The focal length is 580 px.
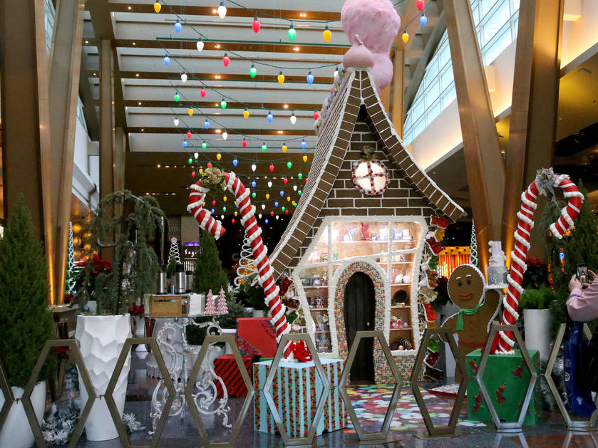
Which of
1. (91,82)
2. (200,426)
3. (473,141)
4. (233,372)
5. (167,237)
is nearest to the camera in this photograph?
(200,426)

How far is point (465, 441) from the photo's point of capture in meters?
4.81

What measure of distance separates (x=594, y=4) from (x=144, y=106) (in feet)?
46.5

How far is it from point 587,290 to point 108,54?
15.3 m

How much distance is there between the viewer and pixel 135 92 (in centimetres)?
1888

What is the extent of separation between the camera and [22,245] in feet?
16.8

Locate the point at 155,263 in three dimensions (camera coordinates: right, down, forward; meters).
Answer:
(-1.43, 0.40, 5.82)

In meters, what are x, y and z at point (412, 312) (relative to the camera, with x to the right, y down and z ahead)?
(1.49, 1.16, 7.63)

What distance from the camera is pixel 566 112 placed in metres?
12.1

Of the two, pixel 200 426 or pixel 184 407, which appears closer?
pixel 200 426

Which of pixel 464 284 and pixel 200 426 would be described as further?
pixel 464 284

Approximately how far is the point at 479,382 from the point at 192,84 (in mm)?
15082

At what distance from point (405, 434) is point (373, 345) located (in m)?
2.40

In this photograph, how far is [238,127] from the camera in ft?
66.2

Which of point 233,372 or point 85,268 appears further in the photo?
point 233,372

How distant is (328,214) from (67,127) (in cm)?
522

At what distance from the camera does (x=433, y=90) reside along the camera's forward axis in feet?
64.0

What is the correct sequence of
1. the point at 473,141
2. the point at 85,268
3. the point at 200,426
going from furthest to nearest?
the point at 473,141, the point at 85,268, the point at 200,426

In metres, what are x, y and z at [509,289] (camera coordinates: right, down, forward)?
(2.12, 0.66, 5.86)

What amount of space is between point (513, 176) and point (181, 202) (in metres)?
19.9

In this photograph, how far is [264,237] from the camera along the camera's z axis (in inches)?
1191

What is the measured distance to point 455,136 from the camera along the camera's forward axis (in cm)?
1586

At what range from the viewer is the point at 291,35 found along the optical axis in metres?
9.32
